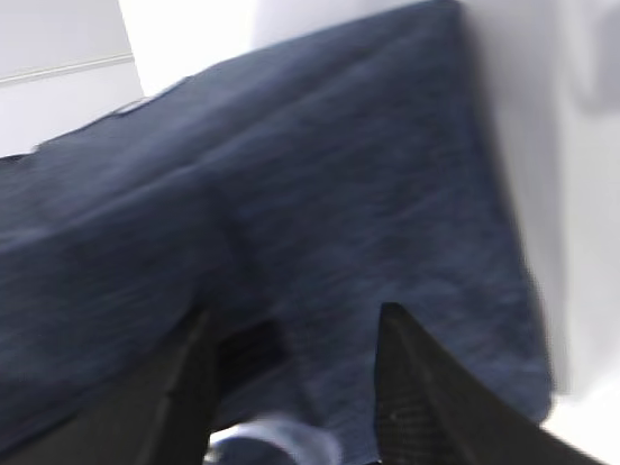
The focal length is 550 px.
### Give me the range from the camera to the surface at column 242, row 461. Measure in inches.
around 5.0 in

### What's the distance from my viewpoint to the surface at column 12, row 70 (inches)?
around 44.2 in

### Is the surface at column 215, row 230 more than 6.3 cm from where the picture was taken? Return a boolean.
true

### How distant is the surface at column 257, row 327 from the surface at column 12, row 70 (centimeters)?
around 121.5 cm

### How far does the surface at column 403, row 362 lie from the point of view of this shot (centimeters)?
around 9.3 cm

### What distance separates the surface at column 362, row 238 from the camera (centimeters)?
around 13.8 cm

